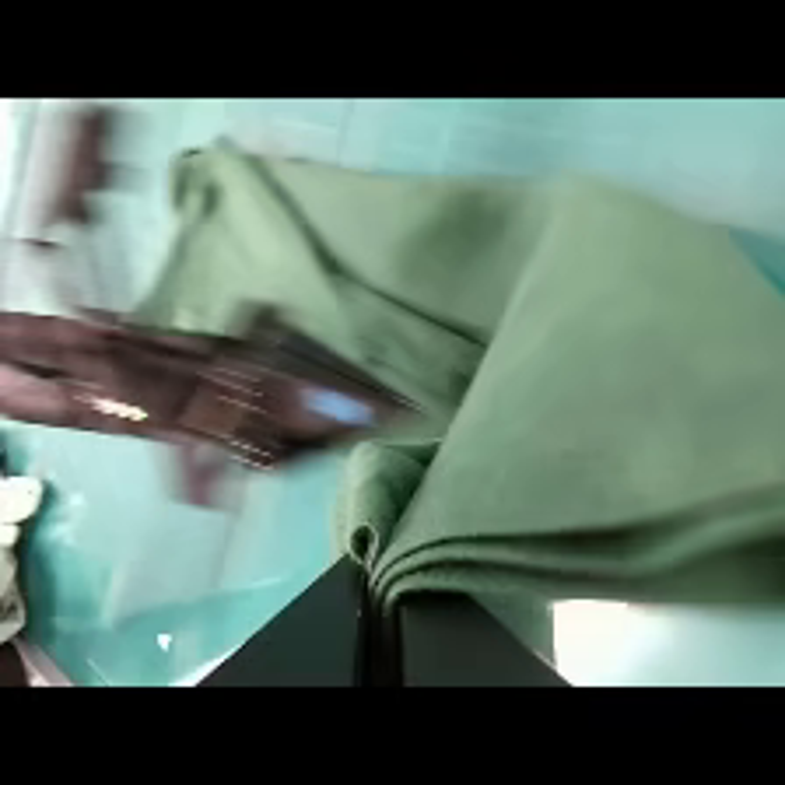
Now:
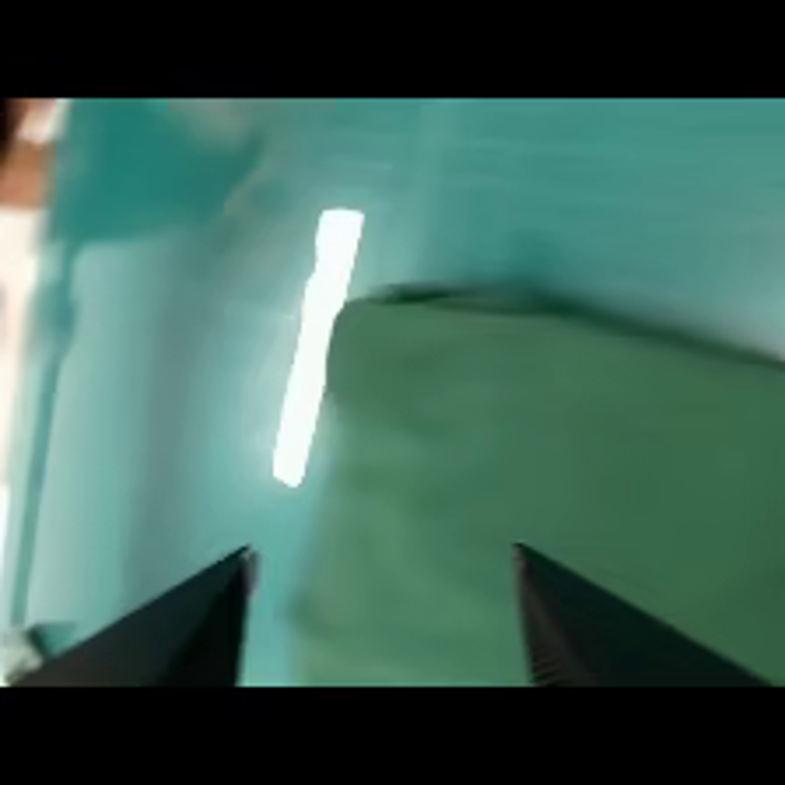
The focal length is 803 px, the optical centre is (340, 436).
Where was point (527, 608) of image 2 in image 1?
on the gripper
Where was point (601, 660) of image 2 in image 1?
on the gripper
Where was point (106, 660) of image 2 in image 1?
on the gripper
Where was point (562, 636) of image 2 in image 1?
on the gripper
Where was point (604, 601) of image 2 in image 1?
on the gripper
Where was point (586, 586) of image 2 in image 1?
on the gripper
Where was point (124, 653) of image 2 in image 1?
on the gripper
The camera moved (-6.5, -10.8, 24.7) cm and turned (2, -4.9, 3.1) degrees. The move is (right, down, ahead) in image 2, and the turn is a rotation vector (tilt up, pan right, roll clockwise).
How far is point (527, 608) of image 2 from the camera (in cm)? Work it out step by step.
Match in image 1: it moves with the camera, so can't triangulate
Depth by eye: about 15.4 cm
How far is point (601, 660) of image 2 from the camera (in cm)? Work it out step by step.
Match in image 1: it moves with the camera, so can't triangulate
Depth by eye: about 11.8 cm
